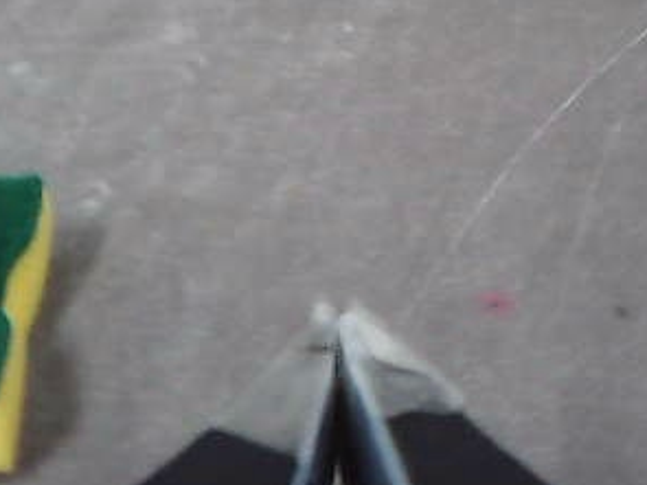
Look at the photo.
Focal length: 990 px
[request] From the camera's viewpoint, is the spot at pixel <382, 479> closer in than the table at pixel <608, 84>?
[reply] Yep.
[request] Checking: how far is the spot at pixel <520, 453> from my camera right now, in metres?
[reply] Maybe 0.269 m.
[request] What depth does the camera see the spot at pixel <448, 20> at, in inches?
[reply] The camera is 18.4 in from the spot at pixel <448, 20>.
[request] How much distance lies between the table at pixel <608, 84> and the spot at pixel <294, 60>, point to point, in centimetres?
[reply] Approximately 14.0 cm.
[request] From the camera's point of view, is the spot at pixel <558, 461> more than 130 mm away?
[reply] Yep.
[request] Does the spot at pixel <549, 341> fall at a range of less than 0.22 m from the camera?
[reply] Nope.
